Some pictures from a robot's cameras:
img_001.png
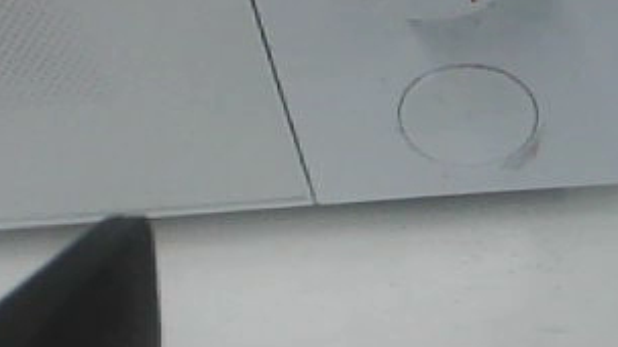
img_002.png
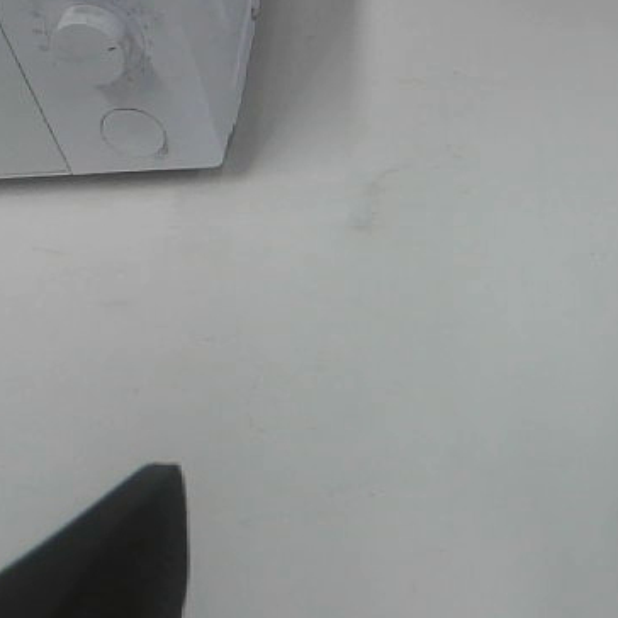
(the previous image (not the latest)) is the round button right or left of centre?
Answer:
right
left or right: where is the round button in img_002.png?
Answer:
left
